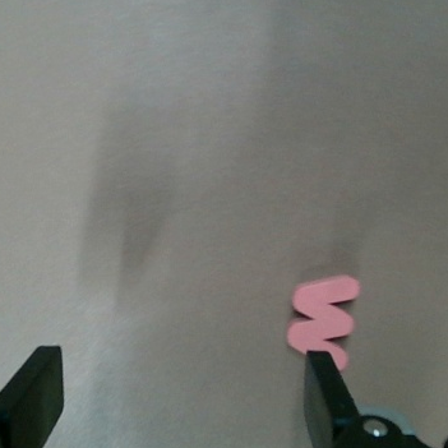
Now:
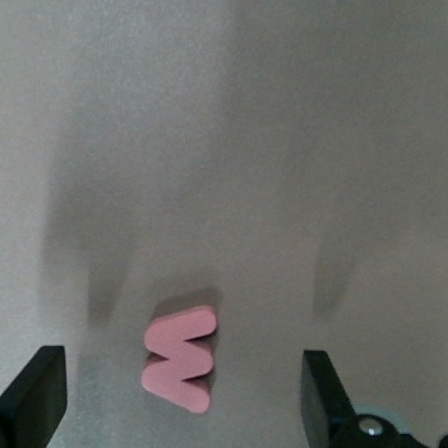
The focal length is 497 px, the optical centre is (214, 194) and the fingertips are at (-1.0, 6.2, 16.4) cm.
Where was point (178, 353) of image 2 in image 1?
[323, 314]
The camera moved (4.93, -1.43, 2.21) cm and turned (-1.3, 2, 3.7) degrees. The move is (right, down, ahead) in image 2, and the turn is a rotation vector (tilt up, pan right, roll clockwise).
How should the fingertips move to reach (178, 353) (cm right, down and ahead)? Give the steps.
In image 1: (323, 314)
Lens distortion: small
With the camera's turn undone = (323, 314) rotated by (1.3, -2, -3.7) degrees = (311, 295)
Shift in x = 311 - 178 = 133 px
Pixels from centre = 311 - 214 = 97 px
Depth = (focal length * move right - pixels from centre * move ahead) / shift = (497 * 4.93 - 97 * 2.21) / 133 = (2450.21 - 214.37) / 133 = 2235.84 / 133 = 16.8 cm
Right of the camera = (x - centre x) * depth / focal length = (178 - 214) * 16.8 / 497 = -1.2 cm
Down from the camera = (y - centre y) * depth / focal length = (353 - 194) * 16.8 / 497 = 5.4 cm
From the fingertips = (right, down, depth) - fingertips = (-1.2, 5.4, 16.8) - (-1.0, 6.2, 16.4) = (-0.2, -0.8, 0.4) cm
Between the fingers? yes
